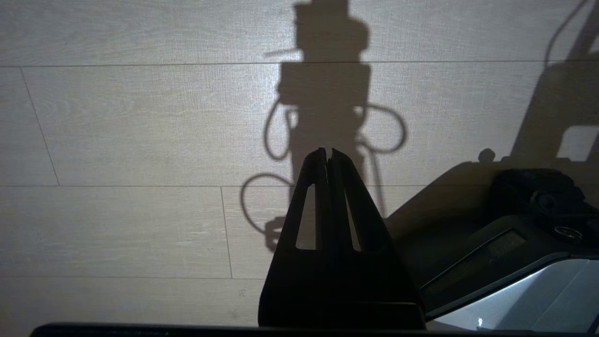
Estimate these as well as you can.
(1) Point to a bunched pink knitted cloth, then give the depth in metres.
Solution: I can't see the bunched pink knitted cloth here.
(2) What distance separates the point at column 65, row 27 from the camera? Answer in a sentence.
Solution: From where the picture was taken, the point at column 65, row 27 is about 0.437m away.
(3) Point to the floor, then give the depth in metres.
Solution: column 140, row 140, 0.495m
